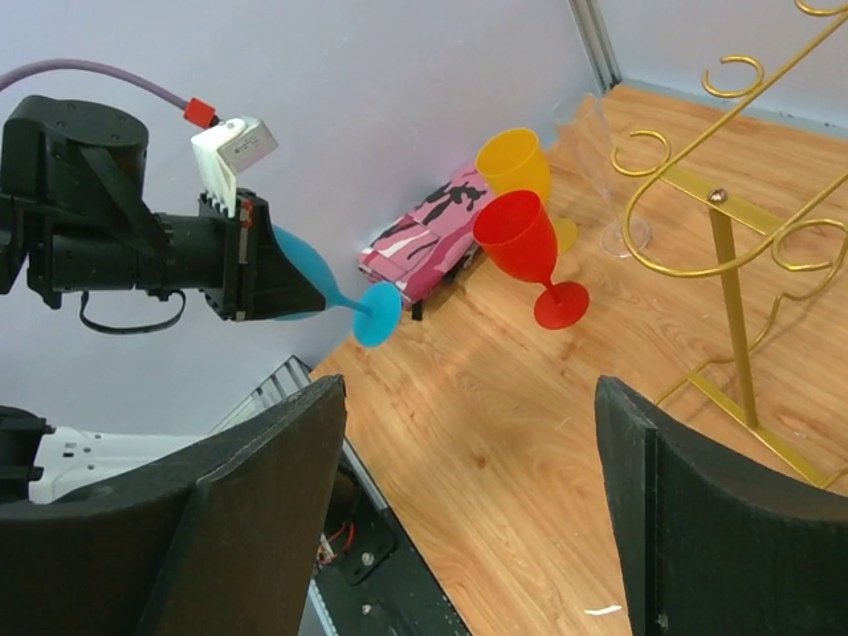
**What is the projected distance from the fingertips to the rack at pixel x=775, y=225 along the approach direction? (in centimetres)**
12.1

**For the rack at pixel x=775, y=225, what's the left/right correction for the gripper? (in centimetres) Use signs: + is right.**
13.8

